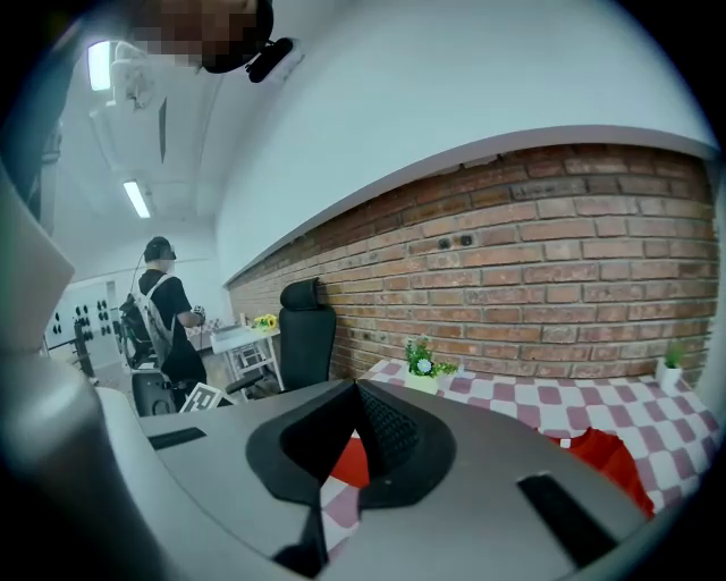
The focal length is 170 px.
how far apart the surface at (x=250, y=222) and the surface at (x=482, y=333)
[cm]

~174.7 cm

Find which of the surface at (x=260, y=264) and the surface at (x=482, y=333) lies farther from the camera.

the surface at (x=260, y=264)

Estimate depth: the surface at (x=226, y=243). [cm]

~217.8 cm

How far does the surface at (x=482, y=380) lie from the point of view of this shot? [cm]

~44.8 cm

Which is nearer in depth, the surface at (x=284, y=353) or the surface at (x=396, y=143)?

the surface at (x=396, y=143)

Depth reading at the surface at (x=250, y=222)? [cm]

~129.1 cm

